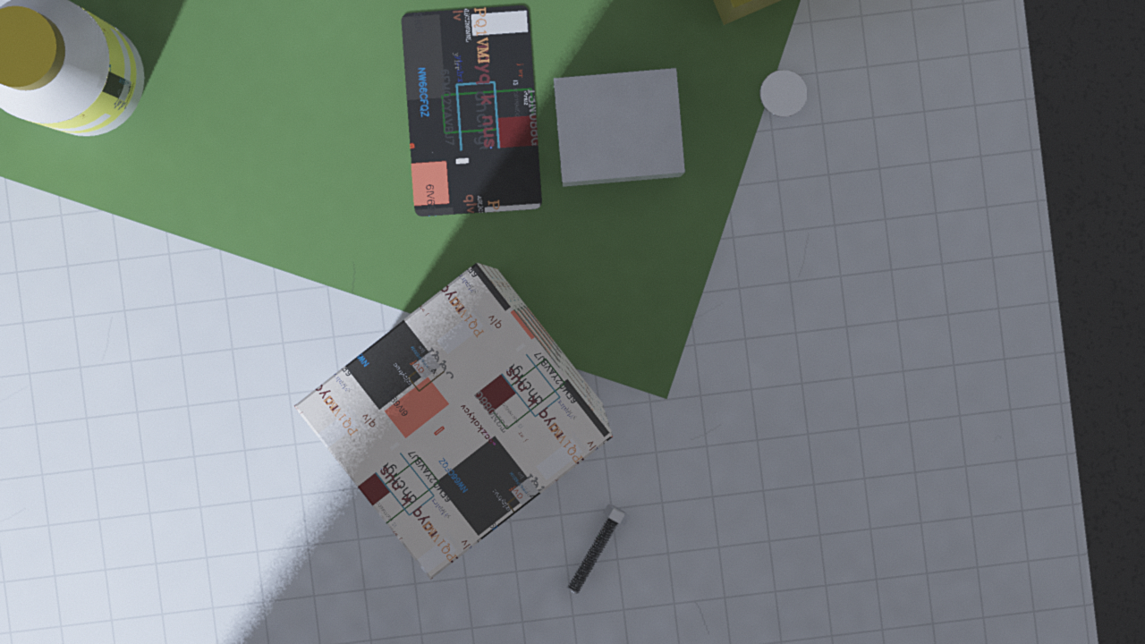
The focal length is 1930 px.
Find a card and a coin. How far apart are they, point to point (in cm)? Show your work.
Card: at (471, 111), depth ≈ 81.6 cm
Coin: at (784, 93), depth ≈ 81.5 cm
Offset in the image plane ≈ 13.2 cm
Depth offset = 81.6 - 81.5 = 0.1 cm
Straight-line distance = √(offset in the image plane² + depth offset²) = √(13.2² + 0.1²) = 13.2 cm
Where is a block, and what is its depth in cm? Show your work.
Pixel: (619, 127)
Edge pixels: (559, 132), (680, 122)
Span in pixels = √((680 - 559)² + (132 - 122)²) = 121 px
Real span ≈ 4.9 cm
Distance = focal length · real span / span in pixels = 1930 · 4.9 / 121 = 78.2 cm
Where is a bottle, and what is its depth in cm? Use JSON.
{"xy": [66, 67], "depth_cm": 72.8}
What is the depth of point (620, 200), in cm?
81.8
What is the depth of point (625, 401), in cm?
82.0
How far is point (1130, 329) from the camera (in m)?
1.428
